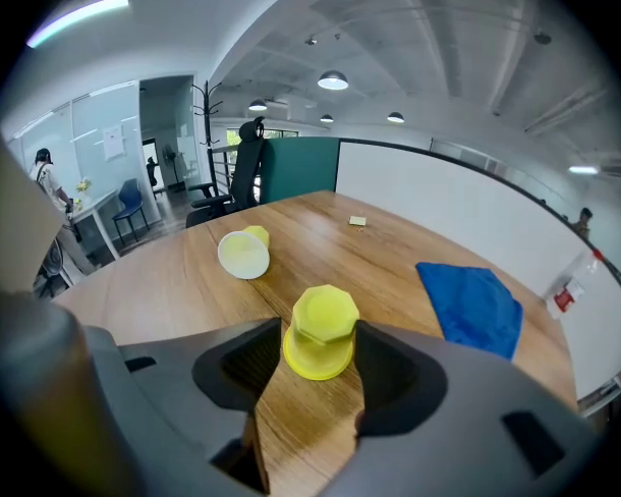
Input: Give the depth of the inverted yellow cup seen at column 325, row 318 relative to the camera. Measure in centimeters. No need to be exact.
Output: I'd say 10 cm.
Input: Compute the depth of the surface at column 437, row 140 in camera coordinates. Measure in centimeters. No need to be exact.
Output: Around 307 cm.
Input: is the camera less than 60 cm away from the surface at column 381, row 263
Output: Yes.
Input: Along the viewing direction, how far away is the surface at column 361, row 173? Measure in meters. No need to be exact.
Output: I'd estimate 0.49 m.
